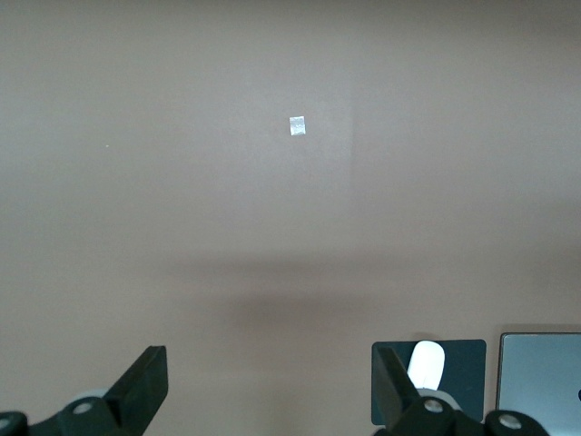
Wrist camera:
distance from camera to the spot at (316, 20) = 561 mm
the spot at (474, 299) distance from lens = 621 mm
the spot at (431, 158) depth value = 590 mm
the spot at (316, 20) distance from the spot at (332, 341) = 543 mm
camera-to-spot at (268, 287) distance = 620 mm
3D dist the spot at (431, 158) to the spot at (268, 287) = 356 mm
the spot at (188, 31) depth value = 563 mm
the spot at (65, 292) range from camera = 622 mm
